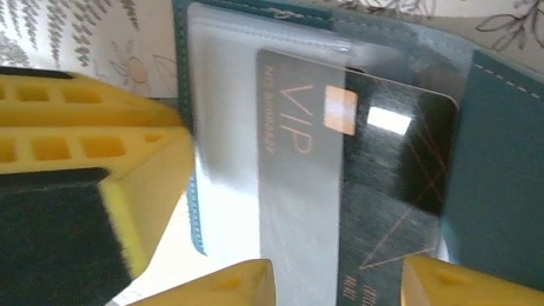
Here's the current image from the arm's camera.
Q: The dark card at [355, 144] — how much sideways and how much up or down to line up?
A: Right 0.2 inches / up 0.6 inches
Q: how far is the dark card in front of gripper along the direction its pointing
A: 1.1 inches
